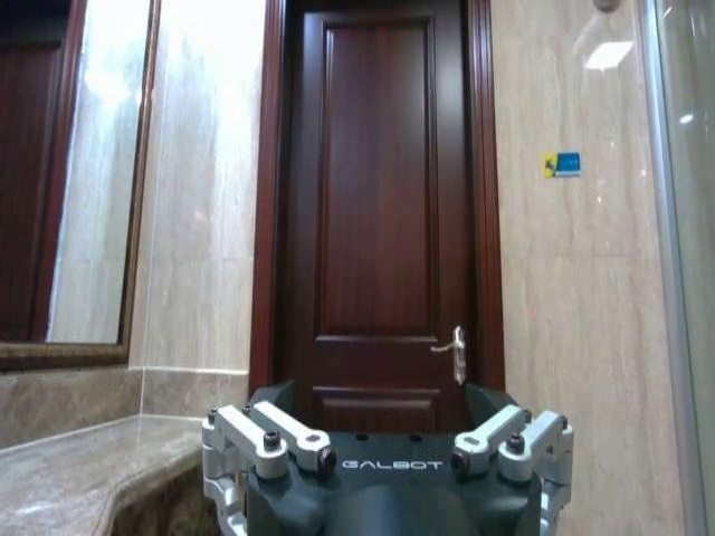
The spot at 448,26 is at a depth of 5 feet.
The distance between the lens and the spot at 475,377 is 4 feet.
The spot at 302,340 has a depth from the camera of 4 feet.
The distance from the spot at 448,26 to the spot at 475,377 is 3 feet.
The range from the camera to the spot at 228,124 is 4 feet.
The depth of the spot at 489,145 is 4 feet.
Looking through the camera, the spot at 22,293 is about 4 feet away.
